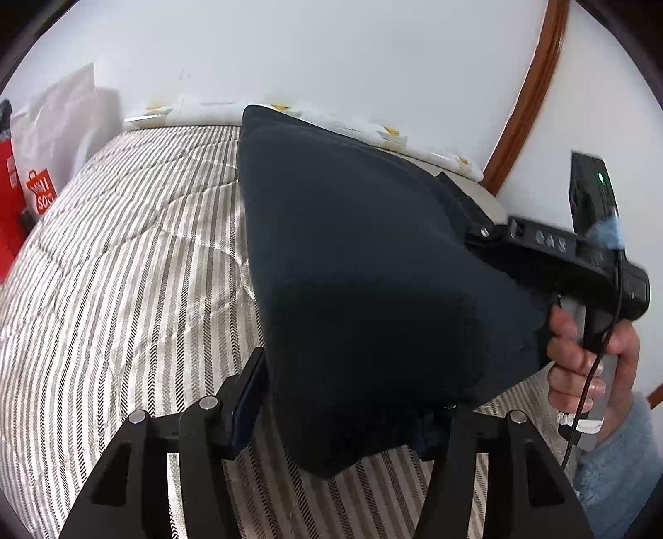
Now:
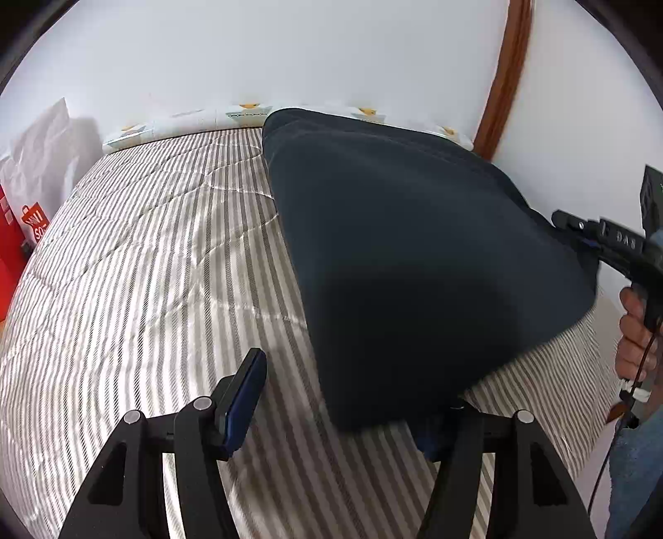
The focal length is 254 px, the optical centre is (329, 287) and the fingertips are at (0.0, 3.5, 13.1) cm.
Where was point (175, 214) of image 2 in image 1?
[210, 205]
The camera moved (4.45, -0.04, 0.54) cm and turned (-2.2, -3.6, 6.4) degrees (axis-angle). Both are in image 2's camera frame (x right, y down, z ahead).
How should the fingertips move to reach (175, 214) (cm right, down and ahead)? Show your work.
Match in image 1: (210, 205)
Lens distortion: too large to triangulate
Depth ≈ 20.3 cm
Right of the camera ≈ -14.7 cm
Down from the camera ≈ -7.0 cm
From the fingertips = (right, down, depth) − fingertips = (-14.7, -7.0, 20.3) − (0.0, 3.5, 13.1) = (-14.7, -10.5, 7.2) cm
Would the fingertips close on that exact spot? no
